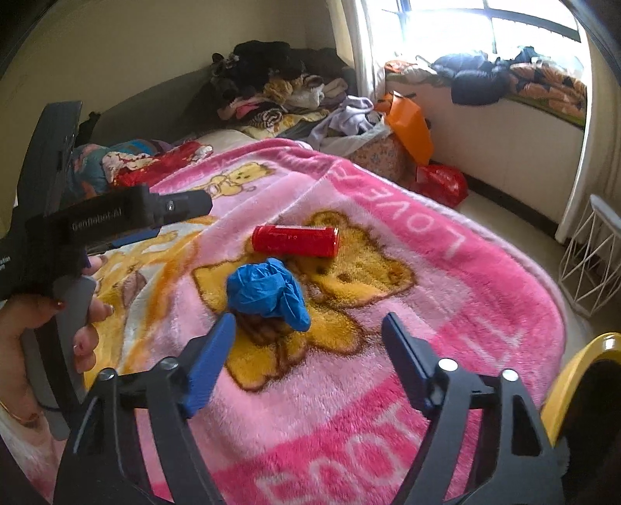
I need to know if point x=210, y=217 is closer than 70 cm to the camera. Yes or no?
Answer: Yes
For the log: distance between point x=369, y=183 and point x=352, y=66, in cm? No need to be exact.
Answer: 158
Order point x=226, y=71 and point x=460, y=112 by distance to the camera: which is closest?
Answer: point x=460, y=112
